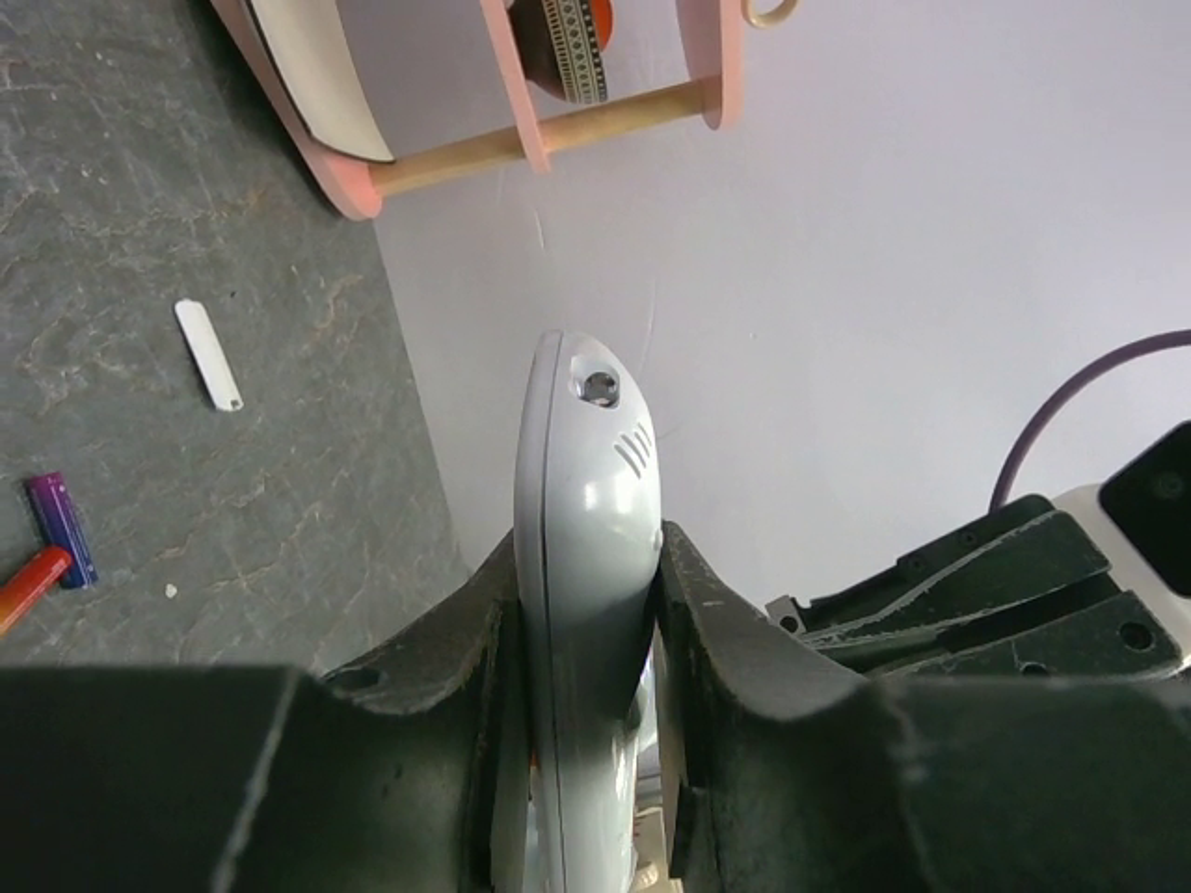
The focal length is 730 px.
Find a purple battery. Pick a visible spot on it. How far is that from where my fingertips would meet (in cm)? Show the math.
Where the fingertips would meet: pixel (595, 543), depth: about 14.9 cm
Purple battery: pixel (47, 488), depth: about 25.8 cm
Ahead = object depth - fingertip depth = 25.8 - 14.9 = 10.9 cm
Right of the fingertips: about -19.8 cm
Down from the fingertips: about -0.5 cm
Distance = sqrt(ahead^2 + right^2 + down^2) = sqrt(10.9^2 + (-19.8)^2 + (-0.5)^2) = 22.6 cm
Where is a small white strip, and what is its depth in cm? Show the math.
Pixel: (192, 315)
Opposite edges: (185, 300), (232, 410)
Apparent span = sqrt((232 - 185)^2 + (410 - 300)^2) = 120 px
Physical span: about 6.2 cm
Depth = focal length * physical span / apparent span = 730 * 6.2 / 120 = 37.7 cm
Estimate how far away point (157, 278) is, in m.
0.364
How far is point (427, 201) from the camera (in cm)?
77.9
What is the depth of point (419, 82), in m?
0.764
